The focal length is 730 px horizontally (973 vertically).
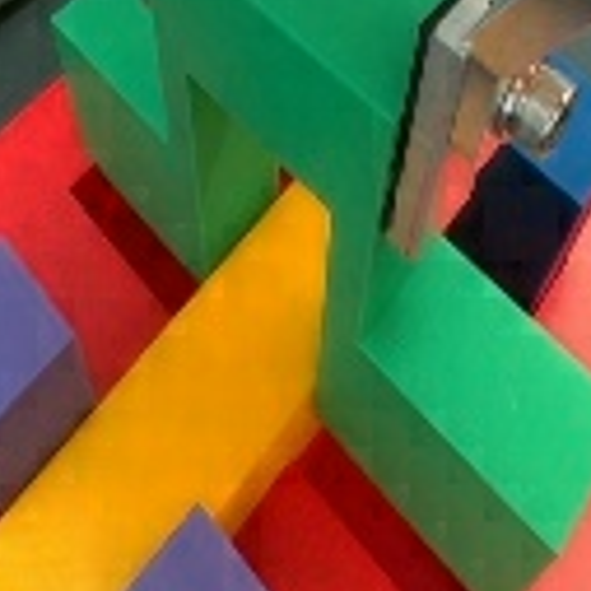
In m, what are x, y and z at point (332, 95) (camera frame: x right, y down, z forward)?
(0.006, -0.026, 0.123)

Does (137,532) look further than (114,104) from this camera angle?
No

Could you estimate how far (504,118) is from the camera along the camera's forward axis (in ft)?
0.349

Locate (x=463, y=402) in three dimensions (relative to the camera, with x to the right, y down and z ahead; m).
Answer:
(0.036, 0.017, 0.161)

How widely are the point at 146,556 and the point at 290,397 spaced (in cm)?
4.6

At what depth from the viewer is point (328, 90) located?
124mm

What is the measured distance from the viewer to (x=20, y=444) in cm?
16.8

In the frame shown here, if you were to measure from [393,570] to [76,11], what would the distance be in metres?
0.152

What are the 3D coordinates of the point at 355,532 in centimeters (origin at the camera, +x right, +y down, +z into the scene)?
(1.7, 5.2, 21.8)

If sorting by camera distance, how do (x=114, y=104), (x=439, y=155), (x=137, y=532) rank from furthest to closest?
1. (x=114, y=104)
2. (x=137, y=532)
3. (x=439, y=155)

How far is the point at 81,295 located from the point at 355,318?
0.350 ft

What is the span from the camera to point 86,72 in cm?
20.2

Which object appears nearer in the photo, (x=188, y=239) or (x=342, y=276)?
(x=342, y=276)

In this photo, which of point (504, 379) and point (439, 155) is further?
point (504, 379)

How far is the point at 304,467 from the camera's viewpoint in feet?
0.743

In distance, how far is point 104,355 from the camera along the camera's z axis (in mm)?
221

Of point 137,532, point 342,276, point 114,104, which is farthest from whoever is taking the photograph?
point 114,104

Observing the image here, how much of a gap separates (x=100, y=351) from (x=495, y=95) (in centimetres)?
15.0

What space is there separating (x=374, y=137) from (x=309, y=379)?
0.265ft

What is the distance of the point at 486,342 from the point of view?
0.167m

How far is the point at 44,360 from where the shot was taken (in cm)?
15.9

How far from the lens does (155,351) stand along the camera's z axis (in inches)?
7.54

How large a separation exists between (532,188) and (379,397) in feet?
0.203
